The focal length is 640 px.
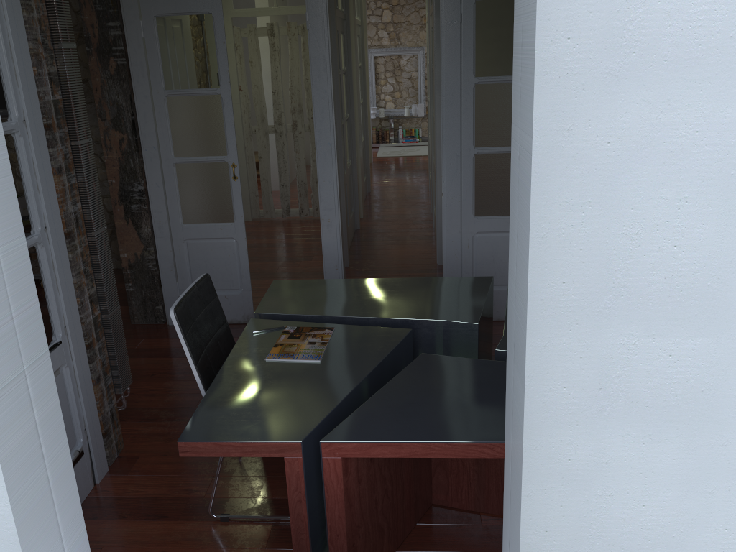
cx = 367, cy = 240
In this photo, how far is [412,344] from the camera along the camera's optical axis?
286cm

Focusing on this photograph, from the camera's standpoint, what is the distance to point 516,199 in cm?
110

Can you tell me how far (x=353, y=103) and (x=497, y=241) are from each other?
9.02 feet

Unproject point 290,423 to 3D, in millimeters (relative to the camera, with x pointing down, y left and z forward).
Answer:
(595, 253, 2067)

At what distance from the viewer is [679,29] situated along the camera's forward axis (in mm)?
1069

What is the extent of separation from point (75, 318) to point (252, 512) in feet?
3.62

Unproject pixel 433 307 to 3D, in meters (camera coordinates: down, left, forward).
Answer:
(0.31, -0.30, 2.94)

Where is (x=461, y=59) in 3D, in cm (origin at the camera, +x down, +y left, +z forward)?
(-110, -57, 388)

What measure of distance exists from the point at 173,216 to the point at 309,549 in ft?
8.92

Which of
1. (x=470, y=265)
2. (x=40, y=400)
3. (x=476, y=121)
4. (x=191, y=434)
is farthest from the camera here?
(x=470, y=265)

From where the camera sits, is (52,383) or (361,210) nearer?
(52,383)

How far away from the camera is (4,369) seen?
119cm

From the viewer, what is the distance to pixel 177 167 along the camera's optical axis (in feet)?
13.7

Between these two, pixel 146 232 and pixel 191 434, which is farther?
pixel 146 232

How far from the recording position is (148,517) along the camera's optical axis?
8.63 ft

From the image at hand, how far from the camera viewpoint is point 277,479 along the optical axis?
2.83 meters

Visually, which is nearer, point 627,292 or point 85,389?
point 627,292

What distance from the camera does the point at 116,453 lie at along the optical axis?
303cm

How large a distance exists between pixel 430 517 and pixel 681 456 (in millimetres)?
1475

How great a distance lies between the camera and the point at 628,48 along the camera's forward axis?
1084 millimetres

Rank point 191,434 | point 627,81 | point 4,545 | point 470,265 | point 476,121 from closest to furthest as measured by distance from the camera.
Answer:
point 627,81 < point 4,545 < point 191,434 < point 476,121 < point 470,265

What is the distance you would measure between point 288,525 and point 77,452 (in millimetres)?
963

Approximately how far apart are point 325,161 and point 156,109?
3.72 feet
